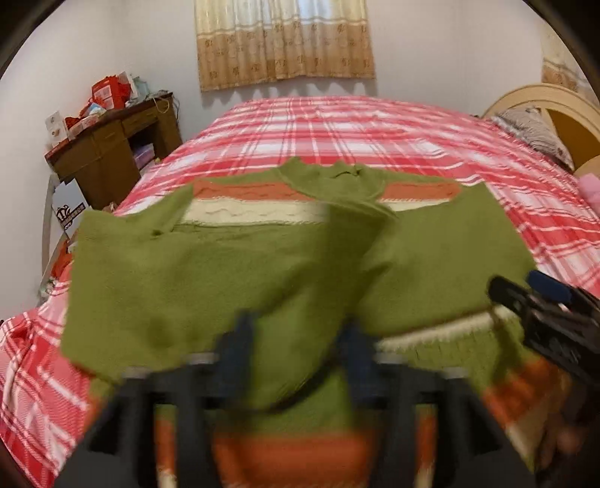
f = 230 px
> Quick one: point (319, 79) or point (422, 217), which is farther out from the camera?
Point (319, 79)
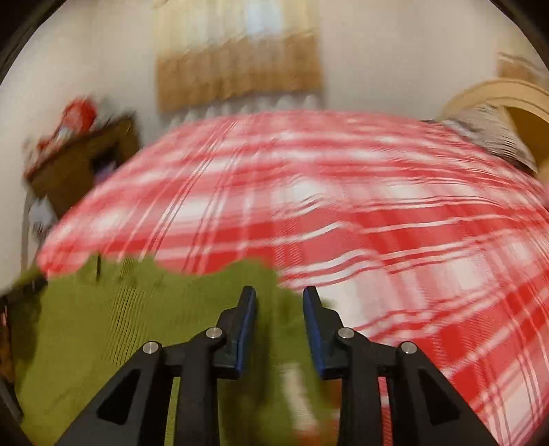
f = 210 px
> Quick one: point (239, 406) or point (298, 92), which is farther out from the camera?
Point (298, 92)
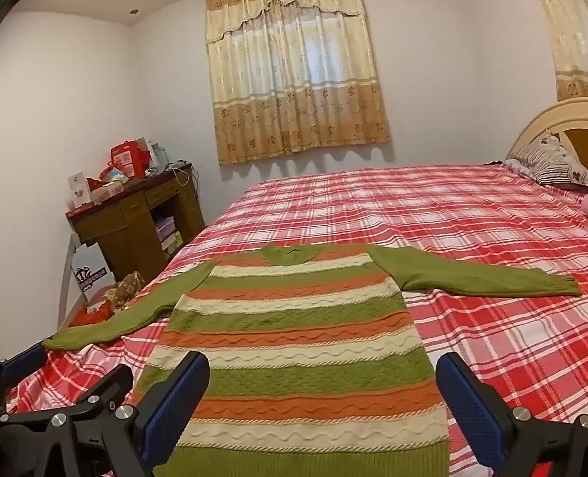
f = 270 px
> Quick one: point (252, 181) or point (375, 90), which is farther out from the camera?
Point (252, 181)
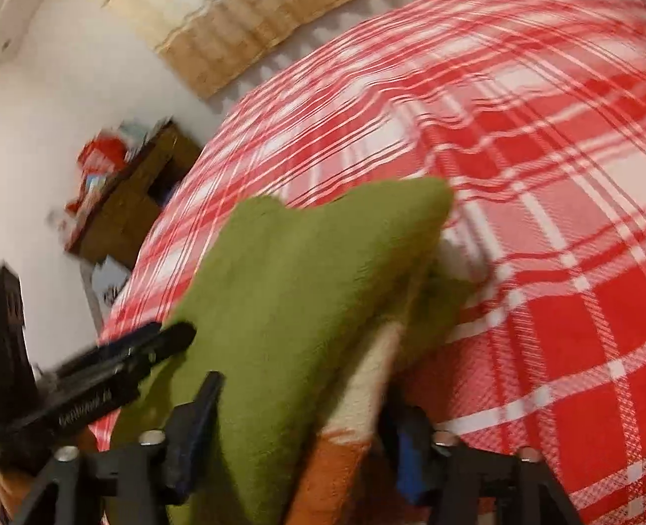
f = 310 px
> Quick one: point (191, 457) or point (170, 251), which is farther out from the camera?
Point (170, 251)
